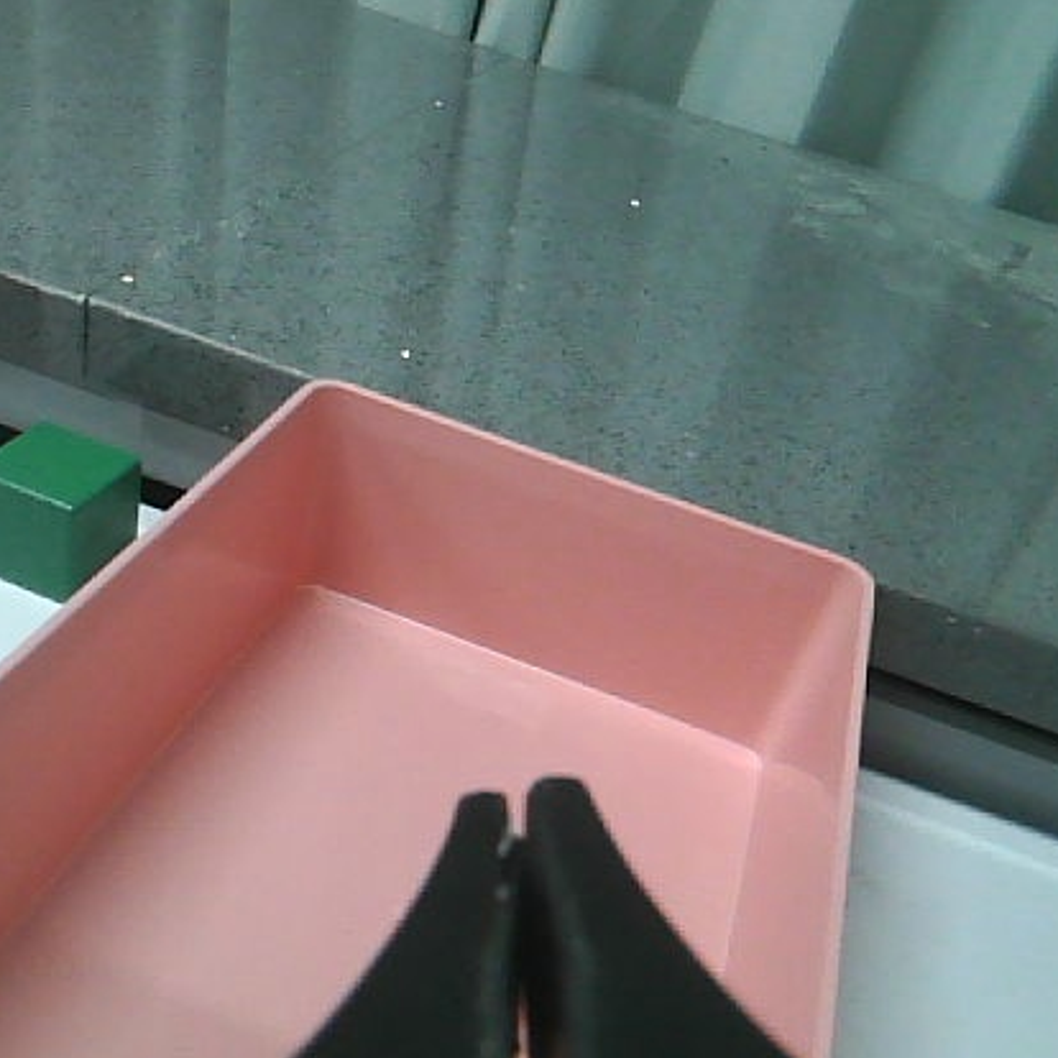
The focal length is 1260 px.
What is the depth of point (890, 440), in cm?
61.9
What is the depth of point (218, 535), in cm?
45.5
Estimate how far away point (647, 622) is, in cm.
52.4
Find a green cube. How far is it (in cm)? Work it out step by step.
Pixel: (52, 502)
Endpoints: (19, 583), (77, 435)
Size in the image = sqrt((77 - 19)**2 + (583 - 435)**2) = 159 px
Actual size ~ 6.6 cm
Distance = focal length * actual size / size in the image = 1260 * 6.6 / 159 = 52.3 cm
